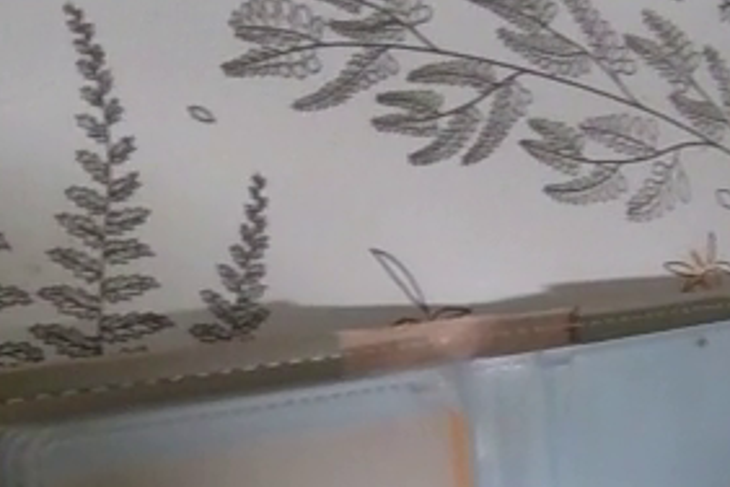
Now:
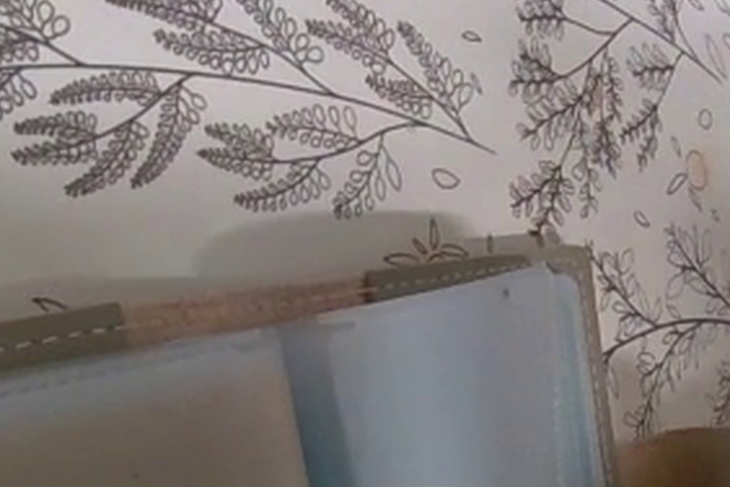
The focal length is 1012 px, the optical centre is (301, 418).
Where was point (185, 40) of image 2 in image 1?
[521, 39]
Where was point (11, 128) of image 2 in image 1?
[374, 97]
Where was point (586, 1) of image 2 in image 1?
out of view
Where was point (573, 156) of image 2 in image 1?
out of view
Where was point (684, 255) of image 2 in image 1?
out of view
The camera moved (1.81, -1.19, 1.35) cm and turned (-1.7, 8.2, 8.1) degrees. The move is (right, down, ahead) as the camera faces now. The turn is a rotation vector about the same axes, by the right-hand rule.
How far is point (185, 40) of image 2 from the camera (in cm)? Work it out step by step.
Same point in image 1: (521, 39)
Lens distortion: small
Without the rotation = (521, 39) rotated by (1.7, -8.2, -8.1) degrees = (318, -6)
Parallax in x = 318 - 185 = 133 px
Pixels from centre = 318 - 301 = 17 px
Depth = (focal length * move right - pixels from centre * move ahead) / parallax = (1012 * 1.81 - 17 * 1.35) / 133 = (1831.72 - 22.95) / 133 = 1808.77 / 133 = 13.6 cm
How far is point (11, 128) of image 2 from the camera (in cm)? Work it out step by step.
Same point in image 1: (374, 97)
Lens distortion: small
Without the rotation = (374, 97) rotated by (1.7, -8.2, -8.1) degrees = (181, 66)
Parallax in x = 181 - 11 = 170 px
Pixels from centre = 181 - 301 = -120 px
Depth = (focal length * move right - pixels from centre * move ahead) / parallax = (1012 * 1.81 - (-120) * 1.35) / 170 = (1831.72 - (-162)) / 170 = 1993.72 / 170 = 11.7 cm
